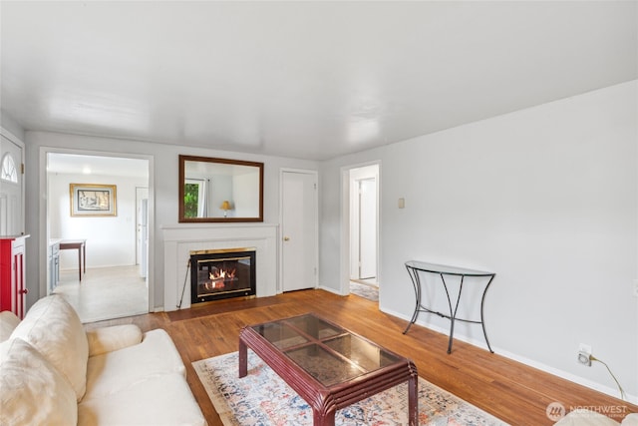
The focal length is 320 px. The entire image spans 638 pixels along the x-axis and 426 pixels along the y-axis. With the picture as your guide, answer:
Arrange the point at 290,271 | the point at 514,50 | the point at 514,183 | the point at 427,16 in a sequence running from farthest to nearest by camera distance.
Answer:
the point at 290,271 → the point at 514,183 → the point at 514,50 → the point at 427,16

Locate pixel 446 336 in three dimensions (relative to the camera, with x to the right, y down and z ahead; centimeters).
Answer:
(137, 133, 344)

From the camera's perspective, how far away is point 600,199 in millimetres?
2389

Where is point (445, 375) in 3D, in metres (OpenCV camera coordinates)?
(1.03, 1.33, 2.61)

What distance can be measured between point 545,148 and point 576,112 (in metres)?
0.33

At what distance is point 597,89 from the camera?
93.9 inches

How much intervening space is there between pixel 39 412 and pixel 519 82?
10.2 ft

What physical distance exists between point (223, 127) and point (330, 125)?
3.81 ft

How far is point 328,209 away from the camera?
17.8ft

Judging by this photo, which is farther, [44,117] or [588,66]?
[44,117]

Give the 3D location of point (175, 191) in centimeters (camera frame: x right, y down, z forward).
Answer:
(-196, -30, 439)

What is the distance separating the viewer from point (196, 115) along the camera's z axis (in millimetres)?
3035

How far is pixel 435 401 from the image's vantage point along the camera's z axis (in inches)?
87.9

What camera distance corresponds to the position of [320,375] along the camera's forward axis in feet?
5.96

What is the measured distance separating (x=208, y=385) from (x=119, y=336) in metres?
0.74

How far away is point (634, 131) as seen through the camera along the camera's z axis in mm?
2232

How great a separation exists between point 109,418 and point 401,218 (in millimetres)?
3417

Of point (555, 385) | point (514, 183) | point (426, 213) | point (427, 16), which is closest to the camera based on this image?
point (427, 16)

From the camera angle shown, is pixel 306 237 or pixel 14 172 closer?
pixel 14 172

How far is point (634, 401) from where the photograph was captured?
2230 mm

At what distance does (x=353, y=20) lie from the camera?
1.55m

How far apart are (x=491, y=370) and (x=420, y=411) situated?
0.96 meters

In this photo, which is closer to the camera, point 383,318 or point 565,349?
point 565,349
